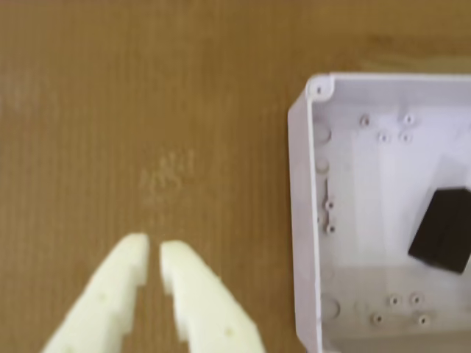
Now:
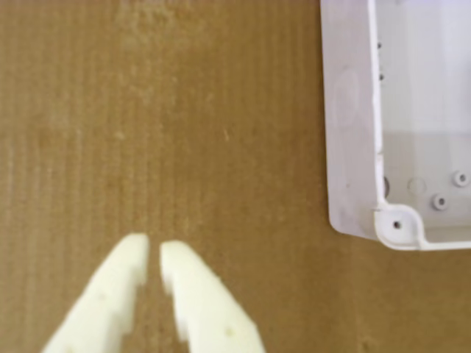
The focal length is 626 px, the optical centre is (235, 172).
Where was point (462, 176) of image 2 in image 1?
[395, 299]
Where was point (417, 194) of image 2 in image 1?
[361, 313]
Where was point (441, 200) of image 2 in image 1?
[379, 318]
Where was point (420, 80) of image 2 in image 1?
[363, 227]
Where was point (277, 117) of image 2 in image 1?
[259, 255]
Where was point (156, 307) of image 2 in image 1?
out of view
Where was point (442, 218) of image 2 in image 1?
[380, 331]
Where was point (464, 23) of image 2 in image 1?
[395, 184]
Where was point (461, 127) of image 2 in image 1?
[394, 262]
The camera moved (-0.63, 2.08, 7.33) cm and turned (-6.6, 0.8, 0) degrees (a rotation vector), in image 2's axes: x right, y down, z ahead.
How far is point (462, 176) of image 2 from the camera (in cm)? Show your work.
Same point in image 1: (395, 299)
Lens distortion: small
With the camera's turn undone = (395, 299) rotated by (6.6, -0.8, 0) degrees = (383, 225)
Shift in x = 383 - 462 = -79 px
Pixels from centre = 383 - 235 = 148 px
Depth = (focal length * move right - pixels from centre * move ahead) / shift = (626 * (-0.63) - 148 * 7.33) / (-79) = (-394.38 - 1084.84) / (-79) = -1479.22 / (-79) = 18.7 cm
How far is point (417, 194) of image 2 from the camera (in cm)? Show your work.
Same point in image 1: (361, 313)
Lens distortion: small
With the camera's turn undone = (361, 313) rotated by (6.6, -0.8, 0) degrees = (350, 239)
Shift in x = 350 - 417 = -67 px
Pixels from centre = 350 - 235 = 115 px
Depth = (focal length * move right - pixels from centre * move ahead) / shift = (626 * (-0.63) - 115 * 7.33) / (-67) = (-394.38 - 842.95) / (-67) = -1237.33 / (-67) = 18.5 cm
